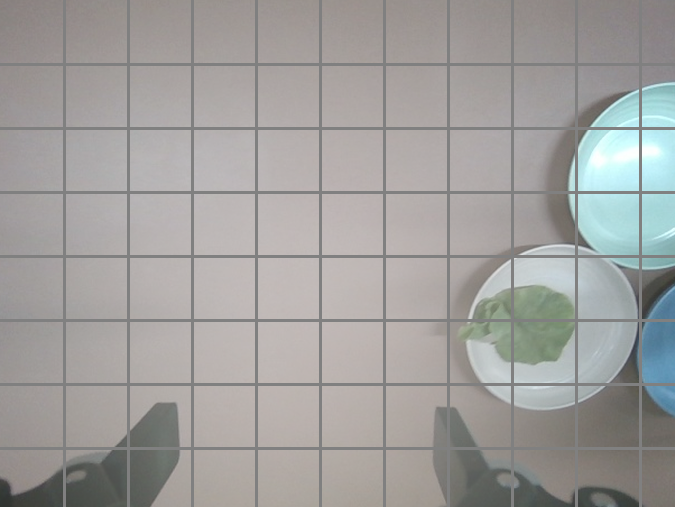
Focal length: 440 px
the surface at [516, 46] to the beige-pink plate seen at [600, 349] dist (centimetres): 35.7
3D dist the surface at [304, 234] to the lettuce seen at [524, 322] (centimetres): 27.2
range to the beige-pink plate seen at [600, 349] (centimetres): 50.8
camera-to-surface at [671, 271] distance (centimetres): 51.1
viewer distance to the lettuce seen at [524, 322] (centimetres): 49.8
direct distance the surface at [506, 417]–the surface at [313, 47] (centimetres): 49.0
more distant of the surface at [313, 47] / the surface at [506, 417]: surface at [506, 417]
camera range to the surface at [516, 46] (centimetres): 47.0
